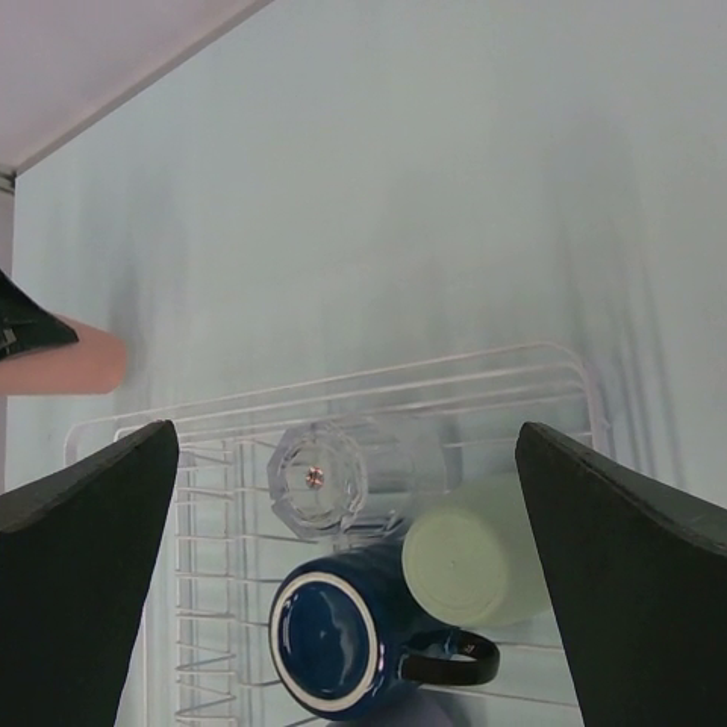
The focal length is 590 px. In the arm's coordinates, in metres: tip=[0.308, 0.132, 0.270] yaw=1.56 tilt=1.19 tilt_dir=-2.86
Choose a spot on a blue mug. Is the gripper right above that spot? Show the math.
Blue mug: at (355, 644)
Going straight down, the gripper lands at: (602, 464)
Gap right in the picture ≈ -0.104 m
Gap up in the picture ≈ -0.092 m
Picture right, in the arm's axes = (cos(yaw), sin(yaw)) = (cos(1.56), sin(1.56)) = (0.011, 1.000)
Picture up, in the arm's axes = (-sin(yaw), cos(yaw)) = (-1.000, 0.011)
Move = gap right × picture right + gap up × picture up = -0.104 × (0.011, 1.000) + (-0.092) × (-1.000, 0.011) = (0.091, -0.105) m
Goal = tip + move = (0.308, 0.132) + (0.091, -0.105) = (0.399, 0.027) m
Length of the move = √(0.091² + (-0.105)²) = 0.139 m
Lined up (within 0.02 m)? 0.139 ≥ 0.02, so no
